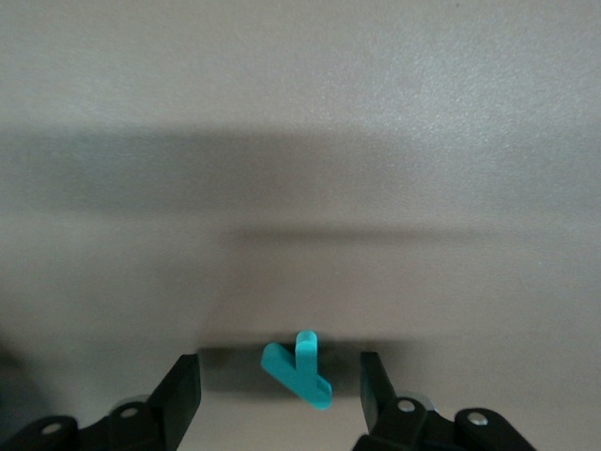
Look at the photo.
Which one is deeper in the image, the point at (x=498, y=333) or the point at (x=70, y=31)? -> That's the point at (x=498, y=333).
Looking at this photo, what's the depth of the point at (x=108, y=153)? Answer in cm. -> Its depth is about 13.2 cm.
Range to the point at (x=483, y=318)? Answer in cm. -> 14.6 cm.
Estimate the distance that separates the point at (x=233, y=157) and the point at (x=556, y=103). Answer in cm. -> Estimated: 11.5 cm.
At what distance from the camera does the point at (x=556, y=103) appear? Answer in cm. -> Somewhere near 12.6 cm.
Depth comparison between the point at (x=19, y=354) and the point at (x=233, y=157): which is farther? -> Probably the point at (x=19, y=354).
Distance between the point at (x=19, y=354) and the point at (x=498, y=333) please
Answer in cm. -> I get 20.1 cm.
